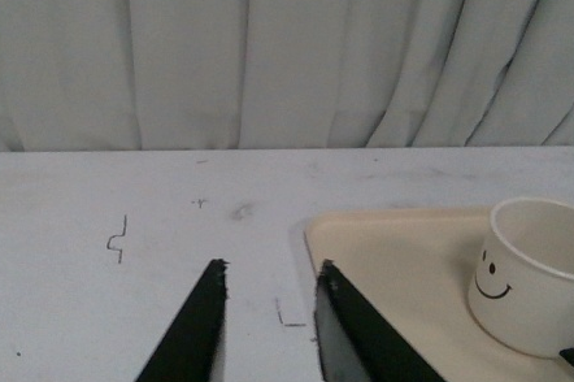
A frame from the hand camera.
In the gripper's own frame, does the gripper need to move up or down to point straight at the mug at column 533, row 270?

Down

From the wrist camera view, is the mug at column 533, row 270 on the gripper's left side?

No

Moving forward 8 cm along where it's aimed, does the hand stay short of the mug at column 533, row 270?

Yes

